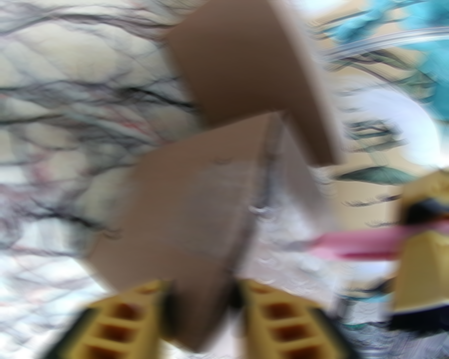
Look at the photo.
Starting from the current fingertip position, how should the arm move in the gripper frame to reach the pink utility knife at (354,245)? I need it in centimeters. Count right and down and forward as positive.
(6.8, -2.0, -0.8)
